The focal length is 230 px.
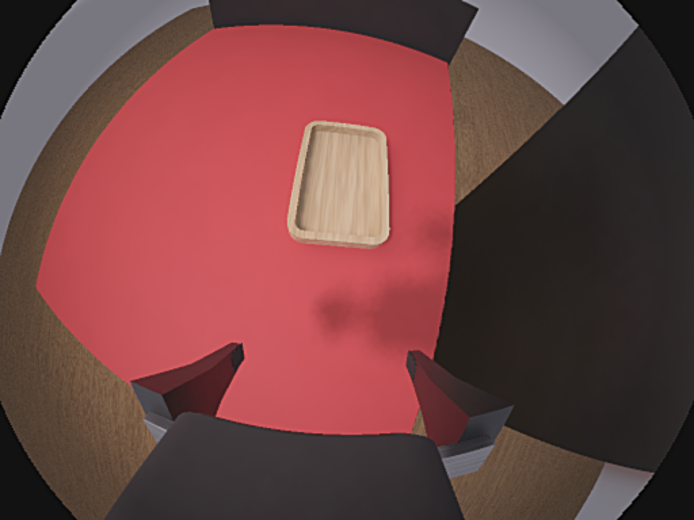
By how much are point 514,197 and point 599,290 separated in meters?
0.432

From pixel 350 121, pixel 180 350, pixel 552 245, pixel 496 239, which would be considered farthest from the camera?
pixel 496 239

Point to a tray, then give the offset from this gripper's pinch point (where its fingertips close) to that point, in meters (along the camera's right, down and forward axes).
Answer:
(340,187), offset (0.006, -0.137, 0.139)

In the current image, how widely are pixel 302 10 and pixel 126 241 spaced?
66.4 cm

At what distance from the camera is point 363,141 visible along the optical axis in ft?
0.925

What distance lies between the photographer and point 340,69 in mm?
331

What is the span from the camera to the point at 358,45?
1.221ft

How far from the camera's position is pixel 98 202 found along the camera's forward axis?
21.0 cm

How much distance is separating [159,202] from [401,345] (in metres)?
0.342

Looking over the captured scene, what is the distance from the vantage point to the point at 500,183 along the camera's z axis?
2.221ft

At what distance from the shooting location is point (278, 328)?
21.5 centimetres

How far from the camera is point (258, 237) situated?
9.23 inches

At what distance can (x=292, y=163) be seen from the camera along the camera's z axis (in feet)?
0.862

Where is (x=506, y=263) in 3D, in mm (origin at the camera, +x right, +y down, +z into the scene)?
(475, 10, 583)

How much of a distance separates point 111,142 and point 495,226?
1054 millimetres

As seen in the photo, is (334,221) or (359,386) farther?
(334,221)

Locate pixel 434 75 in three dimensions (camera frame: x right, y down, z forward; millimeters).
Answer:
(192, -407, 373)
